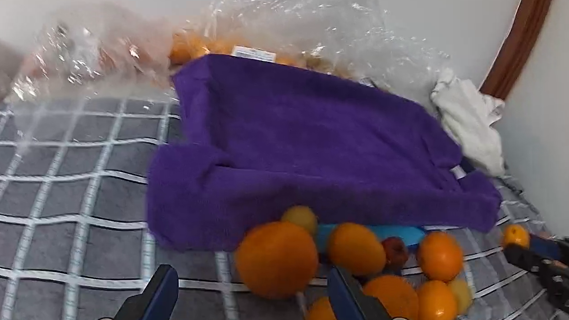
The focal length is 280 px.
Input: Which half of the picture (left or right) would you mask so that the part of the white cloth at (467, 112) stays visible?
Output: left
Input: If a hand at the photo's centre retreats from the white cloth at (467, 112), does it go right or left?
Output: left
